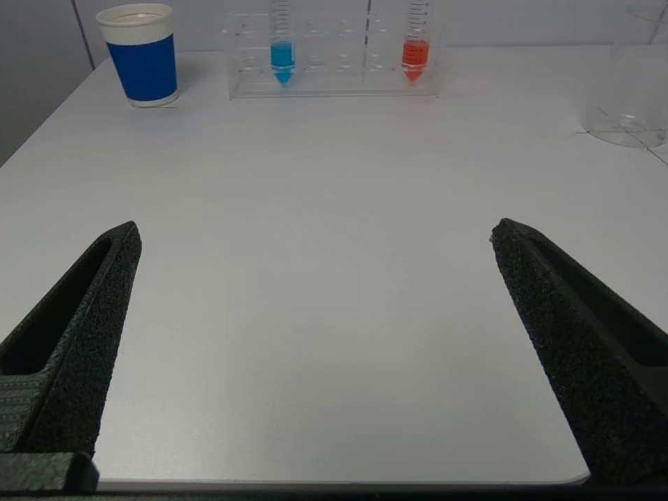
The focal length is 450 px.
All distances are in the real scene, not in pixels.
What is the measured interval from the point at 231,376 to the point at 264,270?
0.083 metres

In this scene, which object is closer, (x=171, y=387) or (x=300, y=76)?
(x=171, y=387)

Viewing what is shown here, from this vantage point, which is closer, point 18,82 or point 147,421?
point 147,421

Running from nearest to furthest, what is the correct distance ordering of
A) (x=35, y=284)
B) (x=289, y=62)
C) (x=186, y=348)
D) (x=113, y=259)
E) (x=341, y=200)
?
(x=113, y=259)
(x=186, y=348)
(x=35, y=284)
(x=341, y=200)
(x=289, y=62)

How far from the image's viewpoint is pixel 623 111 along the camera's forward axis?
440 millimetres

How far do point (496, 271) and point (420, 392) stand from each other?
111 mm

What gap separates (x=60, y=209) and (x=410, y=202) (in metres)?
0.282

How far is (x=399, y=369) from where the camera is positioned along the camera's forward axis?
0.248 m

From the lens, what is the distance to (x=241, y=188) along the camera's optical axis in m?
0.369

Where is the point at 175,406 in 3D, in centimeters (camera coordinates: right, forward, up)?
(-8.2, 22.4, -8.0)

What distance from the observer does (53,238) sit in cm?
31.4

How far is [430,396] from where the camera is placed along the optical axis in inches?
9.35

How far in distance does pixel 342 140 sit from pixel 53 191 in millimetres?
265

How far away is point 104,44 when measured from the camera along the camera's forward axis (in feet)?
2.070

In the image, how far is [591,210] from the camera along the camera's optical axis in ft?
1.207

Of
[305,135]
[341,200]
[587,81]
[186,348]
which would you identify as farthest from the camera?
[587,81]

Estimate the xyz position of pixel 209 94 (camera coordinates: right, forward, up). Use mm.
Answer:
(-146, 512, 182)

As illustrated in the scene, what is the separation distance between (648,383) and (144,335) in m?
0.243

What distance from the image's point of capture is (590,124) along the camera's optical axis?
467mm

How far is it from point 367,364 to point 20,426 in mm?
203

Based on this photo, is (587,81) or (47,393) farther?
(587,81)

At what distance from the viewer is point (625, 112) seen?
1.441 ft

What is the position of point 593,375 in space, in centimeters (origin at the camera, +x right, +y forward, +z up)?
(4.6, 8.6, -2.3)
